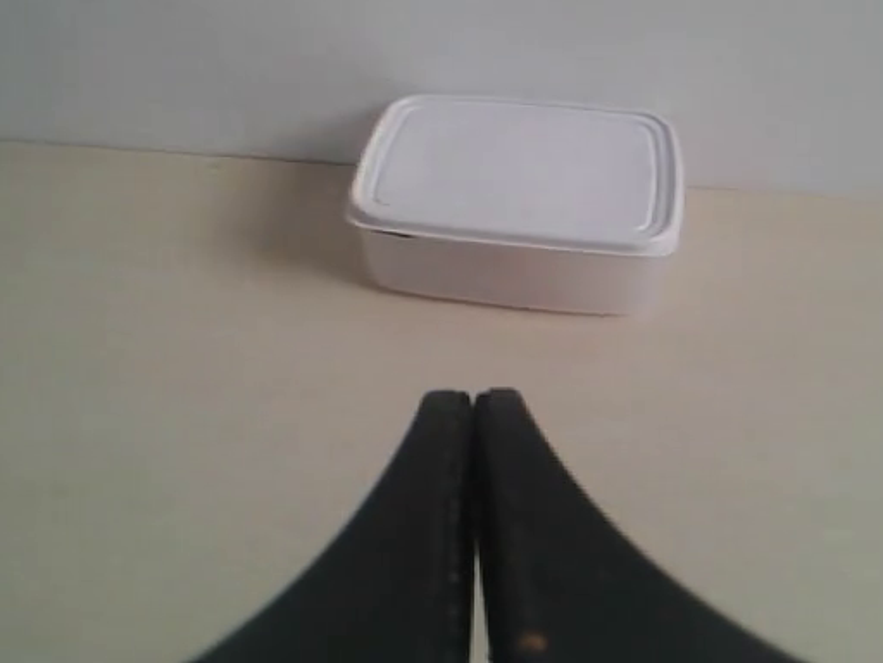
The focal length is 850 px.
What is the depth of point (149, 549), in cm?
40.6
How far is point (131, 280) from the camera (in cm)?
55.4
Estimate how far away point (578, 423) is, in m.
0.45
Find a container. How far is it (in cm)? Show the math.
Pixel: (518, 197)
Edge pixels: (350, 187), (681, 220)
Apparent size = √((681 - 350)² + (220 - 187)²) = 333 px
True size ≈ 19.4 cm
Depth = focal length · true size / apparent size = 850 · 19.4 / 333 = 49.5 cm
